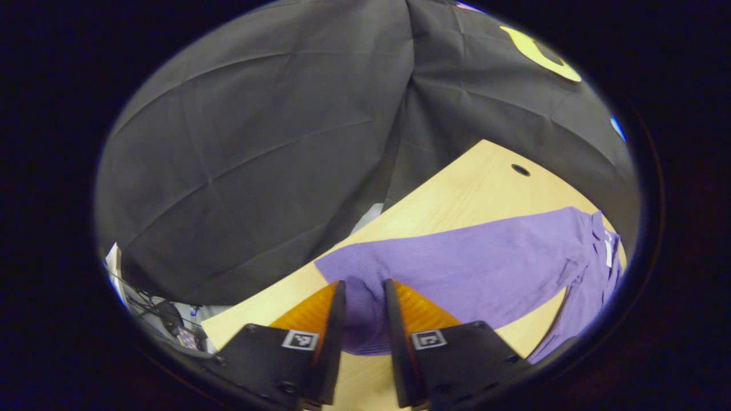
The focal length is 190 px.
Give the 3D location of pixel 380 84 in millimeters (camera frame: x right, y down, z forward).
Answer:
(72, -648, 640)

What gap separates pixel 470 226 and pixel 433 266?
0.085 m

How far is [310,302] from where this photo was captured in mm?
104

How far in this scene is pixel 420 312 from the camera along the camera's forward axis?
0.090 metres

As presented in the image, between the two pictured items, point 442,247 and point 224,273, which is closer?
point 442,247

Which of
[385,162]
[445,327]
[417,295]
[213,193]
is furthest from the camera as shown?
[385,162]

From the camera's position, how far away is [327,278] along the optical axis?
0.156m

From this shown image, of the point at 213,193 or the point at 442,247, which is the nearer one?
the point at 442,247

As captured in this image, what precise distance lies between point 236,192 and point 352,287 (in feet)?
1.915

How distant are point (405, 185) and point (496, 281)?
1.007 meters

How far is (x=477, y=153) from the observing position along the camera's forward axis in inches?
16.61

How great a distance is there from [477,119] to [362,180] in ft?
2.152

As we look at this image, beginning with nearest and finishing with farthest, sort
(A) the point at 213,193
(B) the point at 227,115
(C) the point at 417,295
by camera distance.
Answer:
(C) the point at 417,295
(B) the point at 227,115
(A) the point at 213,193

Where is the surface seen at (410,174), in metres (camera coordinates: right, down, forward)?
(0.280, -0.242, 1.067)

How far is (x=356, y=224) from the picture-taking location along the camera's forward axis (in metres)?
1.078

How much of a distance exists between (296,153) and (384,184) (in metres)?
0.588

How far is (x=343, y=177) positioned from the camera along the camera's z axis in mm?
820

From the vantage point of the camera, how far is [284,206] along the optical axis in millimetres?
681

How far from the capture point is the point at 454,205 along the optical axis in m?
0.255

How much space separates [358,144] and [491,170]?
0.580 m

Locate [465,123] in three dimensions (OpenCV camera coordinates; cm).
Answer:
(45.1, -44.2, 64.4)

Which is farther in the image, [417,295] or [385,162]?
[385,162]

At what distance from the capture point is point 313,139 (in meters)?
0.616
